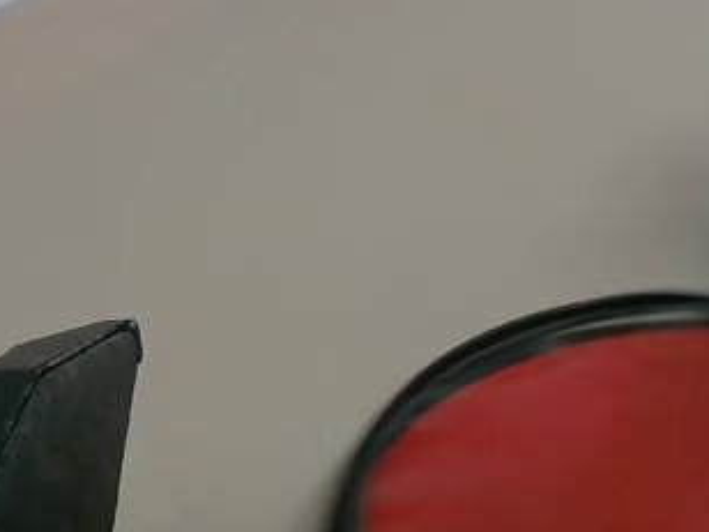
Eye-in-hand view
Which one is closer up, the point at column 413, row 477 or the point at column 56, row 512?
Looks like the point at column 56, row 512.
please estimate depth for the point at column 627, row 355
It's 28.1 centimetres away.
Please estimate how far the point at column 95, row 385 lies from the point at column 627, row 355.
Estimated: 22.0 centimetres.
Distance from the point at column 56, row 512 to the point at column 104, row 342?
~2.2 centimetres
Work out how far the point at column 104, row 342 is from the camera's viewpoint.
It's 9.4 centimetres away.
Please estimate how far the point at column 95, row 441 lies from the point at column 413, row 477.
Roughly 17.8 centimetres.
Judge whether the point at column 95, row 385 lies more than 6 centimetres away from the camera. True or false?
true
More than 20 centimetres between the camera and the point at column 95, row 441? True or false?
false
